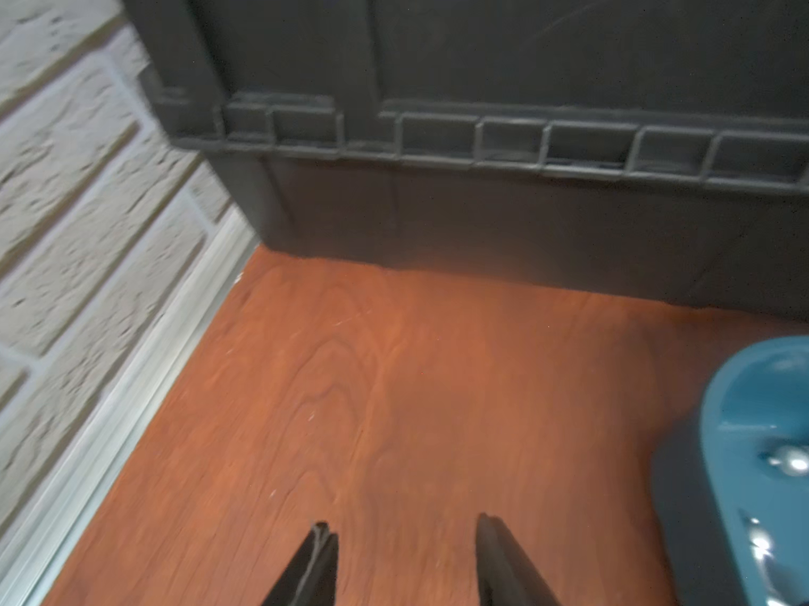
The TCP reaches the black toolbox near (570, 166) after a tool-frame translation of 6.4 cm right, 7.7 cm up and 9.2 cm forward.
